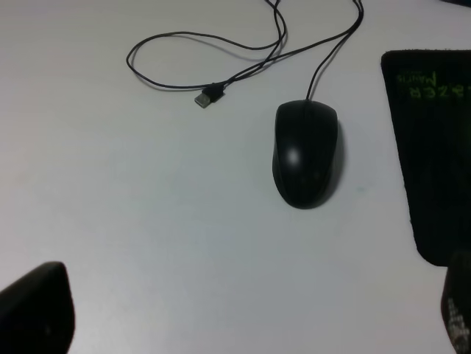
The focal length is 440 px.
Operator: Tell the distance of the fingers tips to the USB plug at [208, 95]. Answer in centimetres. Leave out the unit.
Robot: 35.7
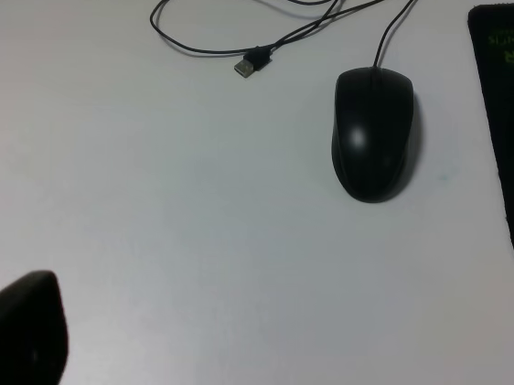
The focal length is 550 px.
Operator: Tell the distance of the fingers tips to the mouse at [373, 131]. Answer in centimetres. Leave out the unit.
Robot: 26.3
